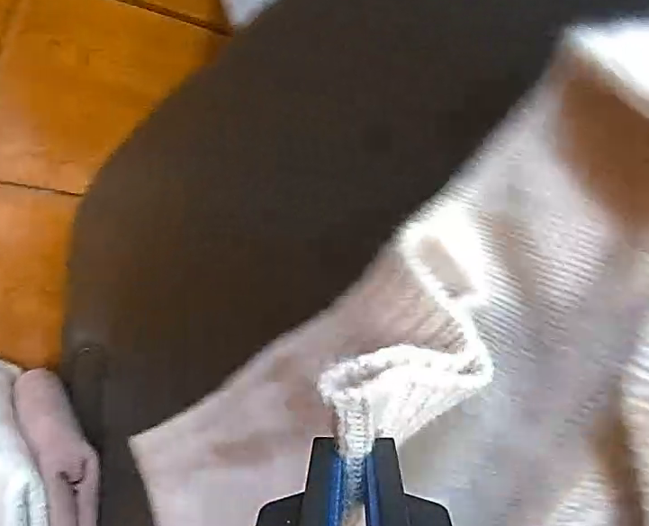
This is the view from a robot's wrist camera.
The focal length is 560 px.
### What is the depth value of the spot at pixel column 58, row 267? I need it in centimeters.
74.2 centimeters

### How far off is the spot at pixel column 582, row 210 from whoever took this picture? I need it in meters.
0.126 meters

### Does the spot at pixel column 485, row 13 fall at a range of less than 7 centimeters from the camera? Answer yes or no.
No

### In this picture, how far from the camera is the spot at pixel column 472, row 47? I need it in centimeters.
17.3 centimeters

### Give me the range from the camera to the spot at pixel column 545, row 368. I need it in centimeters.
12.6 centimeters

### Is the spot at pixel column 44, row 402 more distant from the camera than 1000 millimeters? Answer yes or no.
No

